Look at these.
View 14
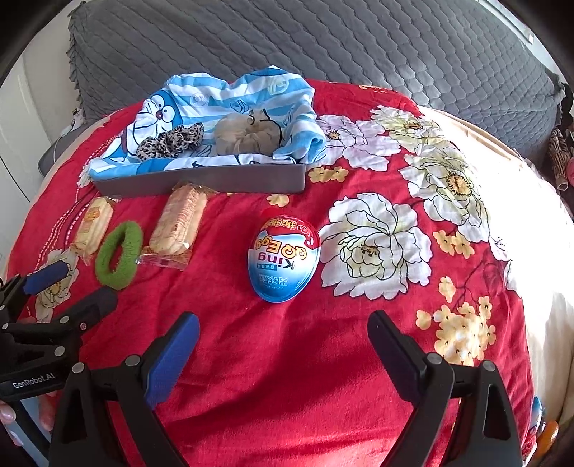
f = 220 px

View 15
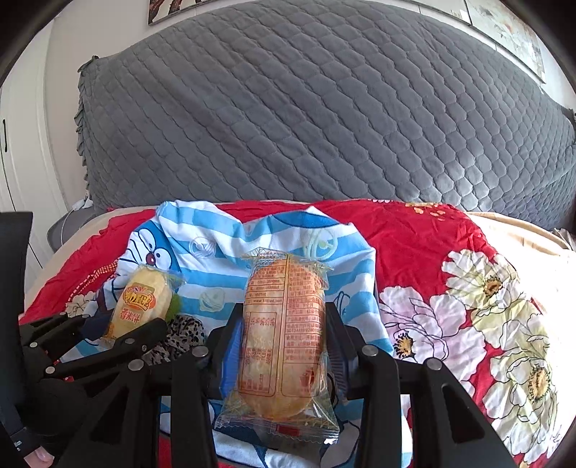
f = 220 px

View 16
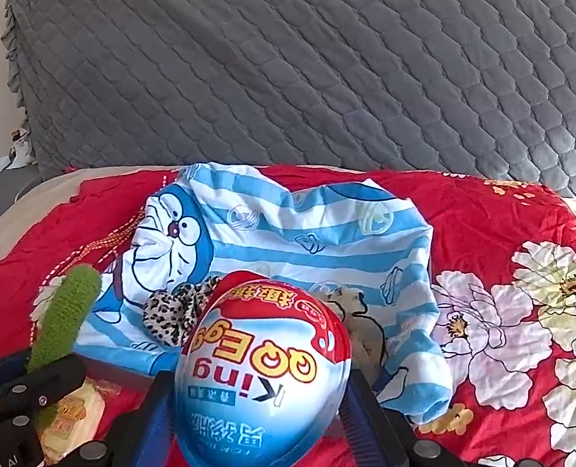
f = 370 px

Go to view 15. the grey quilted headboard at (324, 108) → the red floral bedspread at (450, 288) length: 15.9 inches.
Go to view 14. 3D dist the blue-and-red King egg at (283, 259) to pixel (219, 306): 2.5 inches.
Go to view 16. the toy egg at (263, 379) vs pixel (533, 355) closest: The toy egg at (263, 379).
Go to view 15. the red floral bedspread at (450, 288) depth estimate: 8.0 inches.
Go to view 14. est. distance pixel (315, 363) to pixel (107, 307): 5.8 inches.
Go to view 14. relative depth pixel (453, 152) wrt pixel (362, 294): 3.2 inches.
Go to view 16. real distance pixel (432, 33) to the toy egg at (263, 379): 23.6 inches.
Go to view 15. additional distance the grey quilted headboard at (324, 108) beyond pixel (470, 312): 8.4 inches.
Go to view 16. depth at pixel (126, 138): 26.9 inches.
